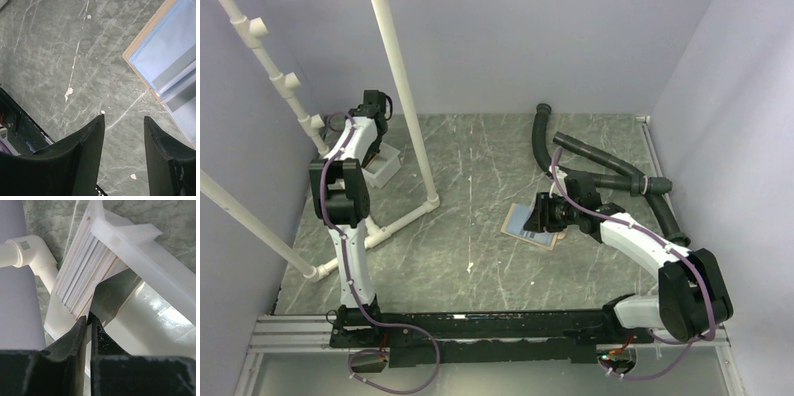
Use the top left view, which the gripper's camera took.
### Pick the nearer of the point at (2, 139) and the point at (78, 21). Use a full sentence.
Of the point at (2, 139) and the point at (78, 21), nearest the camera position is the point at (78, 21).

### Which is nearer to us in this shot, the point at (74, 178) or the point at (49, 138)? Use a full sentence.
Between the point at (49, 138) and the point at (74, 178), the nearer to the camera turns out to be the point at (74, 178).

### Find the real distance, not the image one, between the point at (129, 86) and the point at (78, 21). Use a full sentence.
Going straight from the point at (129, 86) to the point at (78, 21) covers 13.2 cm.

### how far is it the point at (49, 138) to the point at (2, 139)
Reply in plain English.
Straight-line distance, the point at (49, 138) to the point at (2, 139): 24.9 cm.

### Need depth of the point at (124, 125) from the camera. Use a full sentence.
Seen from the camera, the point at (124, 125) lies at a depth of 25.4 cm.

